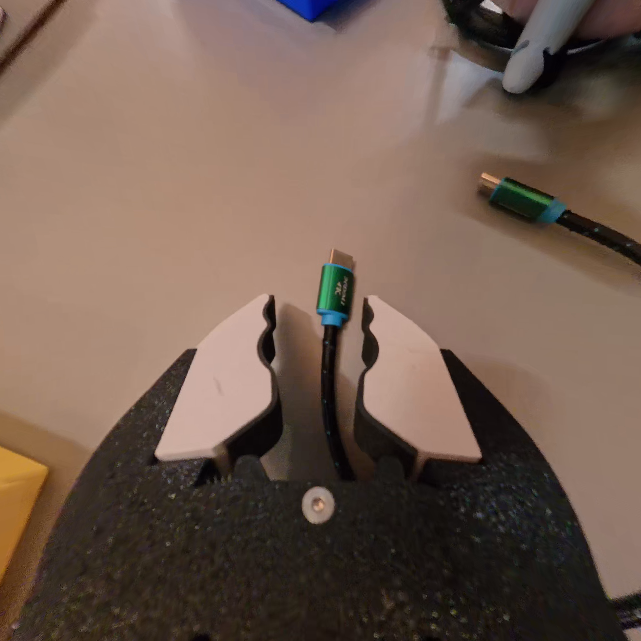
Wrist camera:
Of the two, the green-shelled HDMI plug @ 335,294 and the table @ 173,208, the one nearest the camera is the green-shelled HDMI plug.
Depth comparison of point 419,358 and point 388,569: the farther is point 419,358.
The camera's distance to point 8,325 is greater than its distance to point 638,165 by 1.4 in.
